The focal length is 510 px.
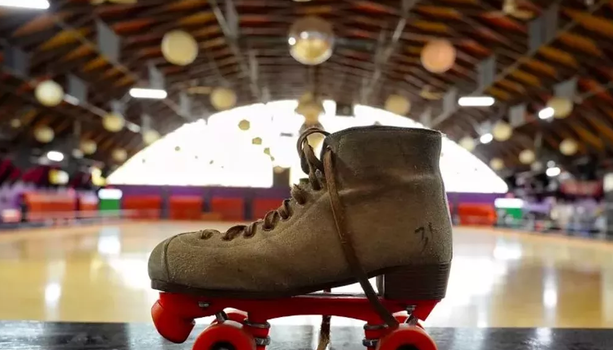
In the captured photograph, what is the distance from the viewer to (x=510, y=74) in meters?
12.8

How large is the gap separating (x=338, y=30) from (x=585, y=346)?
12.1 m

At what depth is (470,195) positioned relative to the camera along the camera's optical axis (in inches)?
800

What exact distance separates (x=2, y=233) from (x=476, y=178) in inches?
599

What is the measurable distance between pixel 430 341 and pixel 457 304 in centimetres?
225

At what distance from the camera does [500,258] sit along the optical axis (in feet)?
21.7

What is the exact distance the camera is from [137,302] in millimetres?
2981

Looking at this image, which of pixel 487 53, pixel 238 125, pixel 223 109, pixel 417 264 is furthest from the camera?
pixel 487 53

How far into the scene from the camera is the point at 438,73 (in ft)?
48.4

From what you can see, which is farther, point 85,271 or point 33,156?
point 33,156

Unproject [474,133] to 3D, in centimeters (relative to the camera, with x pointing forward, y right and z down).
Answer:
(1784, 592, -146)

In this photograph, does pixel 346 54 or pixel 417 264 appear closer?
pixel 417 264

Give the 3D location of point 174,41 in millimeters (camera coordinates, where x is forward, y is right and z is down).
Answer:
(6245, -1576, -1603)

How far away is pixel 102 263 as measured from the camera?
5.25 metres

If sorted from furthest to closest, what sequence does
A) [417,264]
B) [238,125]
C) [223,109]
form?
[223,109], [238,125], [417,264]

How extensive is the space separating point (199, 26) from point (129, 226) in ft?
21.3

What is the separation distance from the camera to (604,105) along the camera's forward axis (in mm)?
12469

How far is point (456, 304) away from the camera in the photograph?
9.99 ft

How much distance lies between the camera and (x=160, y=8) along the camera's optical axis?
1066 centimetres

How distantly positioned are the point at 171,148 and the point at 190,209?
2.38 metres

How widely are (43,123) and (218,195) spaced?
567 centimetres

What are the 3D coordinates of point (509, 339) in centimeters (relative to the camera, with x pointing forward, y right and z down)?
(147, 59, 48)

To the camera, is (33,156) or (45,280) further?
(33,156)
